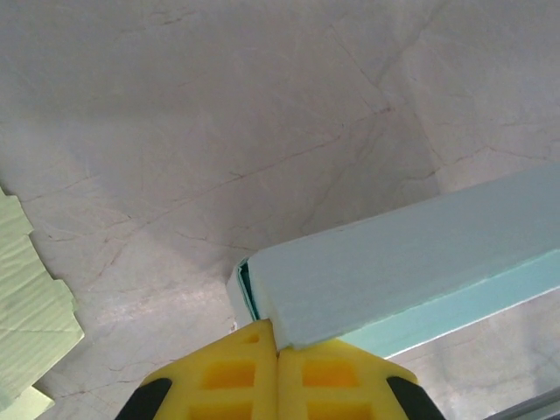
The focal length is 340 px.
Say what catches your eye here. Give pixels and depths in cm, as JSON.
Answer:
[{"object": "box", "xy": [402, 262], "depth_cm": 9.5}]

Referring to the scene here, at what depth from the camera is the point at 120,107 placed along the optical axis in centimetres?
16.1

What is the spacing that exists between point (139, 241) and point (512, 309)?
0.963 feet

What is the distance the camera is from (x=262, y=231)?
198mm

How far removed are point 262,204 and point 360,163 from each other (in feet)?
0.212

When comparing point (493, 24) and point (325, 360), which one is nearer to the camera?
point (325, 360)

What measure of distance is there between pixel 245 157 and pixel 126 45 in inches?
2.99

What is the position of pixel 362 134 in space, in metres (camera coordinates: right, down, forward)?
(0.051, -0.045, 0.202)

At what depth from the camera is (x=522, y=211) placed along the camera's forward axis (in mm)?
111

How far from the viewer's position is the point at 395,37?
0.632 feet

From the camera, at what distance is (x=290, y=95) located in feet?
0.601

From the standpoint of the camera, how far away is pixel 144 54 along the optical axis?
15.8 centimetres

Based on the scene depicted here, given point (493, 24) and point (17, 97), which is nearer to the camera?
point (17, 97)

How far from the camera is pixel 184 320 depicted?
0.197 meters

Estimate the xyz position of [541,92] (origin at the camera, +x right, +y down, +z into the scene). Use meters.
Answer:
(0.183, -0.082, 0.234)

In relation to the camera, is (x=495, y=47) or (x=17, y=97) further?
(x=495, y=47)

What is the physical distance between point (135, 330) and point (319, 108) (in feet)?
0.524

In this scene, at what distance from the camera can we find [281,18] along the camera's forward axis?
172mm
